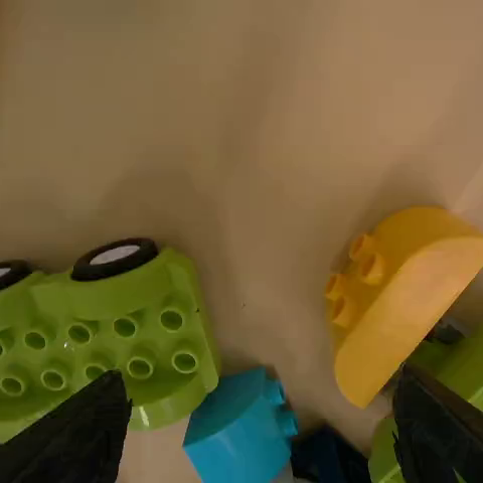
> Coming at the curved yellow block at (412, 267) from the side opposite the green tub block at (24, 346): is that the left or right in the camera image?
A. right
B. left
A. right
> Which way, right or left in the image, would the curved yellow block at (412, 267) be shoved if the green tub block at (24, 346) were pushed straight into it?
A. left
B. right
B. right
